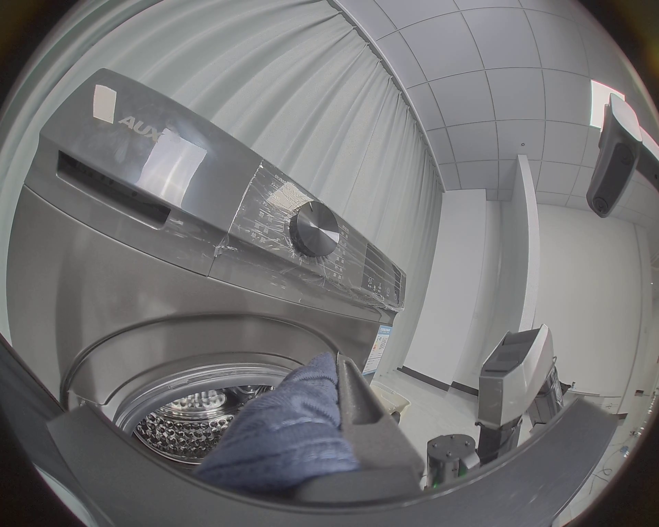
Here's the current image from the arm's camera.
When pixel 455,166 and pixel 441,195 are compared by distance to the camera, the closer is pixel 455,166.
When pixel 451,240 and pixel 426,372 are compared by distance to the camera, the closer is pixel 426,372.
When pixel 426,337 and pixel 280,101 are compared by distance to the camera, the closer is pixel 280,101.
